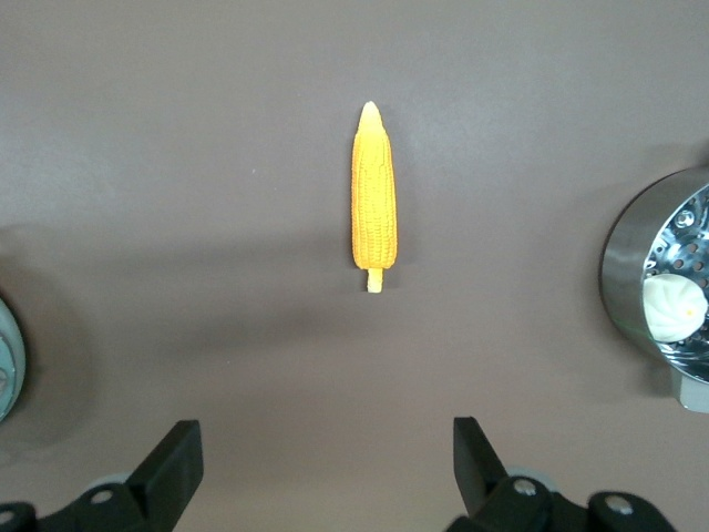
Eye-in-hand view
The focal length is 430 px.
the surface at (373, 259) observed depth	48 cm
the surface at (577, 432) observed depth	55 cm
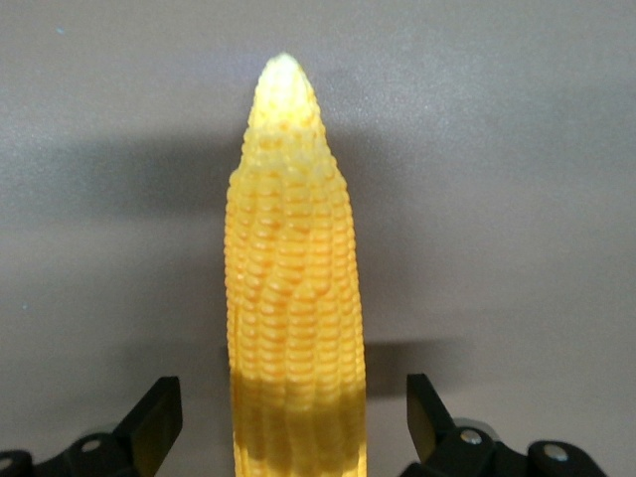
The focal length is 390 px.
the surface at (56, 56) observed depth	13 cm
the surface at (115, 216) observed depth	15 cm
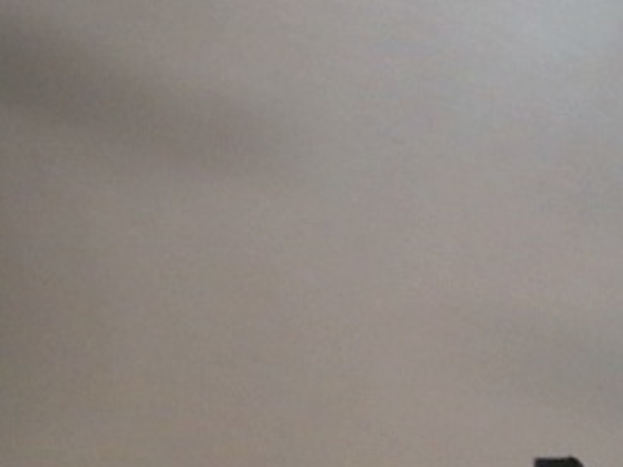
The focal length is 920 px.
the surface at (79, 126) observed depth	39 cm
the surface at (440, 451) observed depth	46 cm
